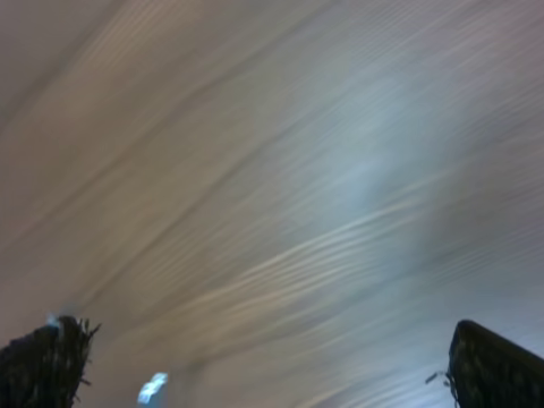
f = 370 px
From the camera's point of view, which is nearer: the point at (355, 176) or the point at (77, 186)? point at (355, 176)
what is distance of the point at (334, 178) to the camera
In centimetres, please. 38.9
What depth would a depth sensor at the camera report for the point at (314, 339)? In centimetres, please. 41.5
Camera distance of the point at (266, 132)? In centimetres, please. 40.9
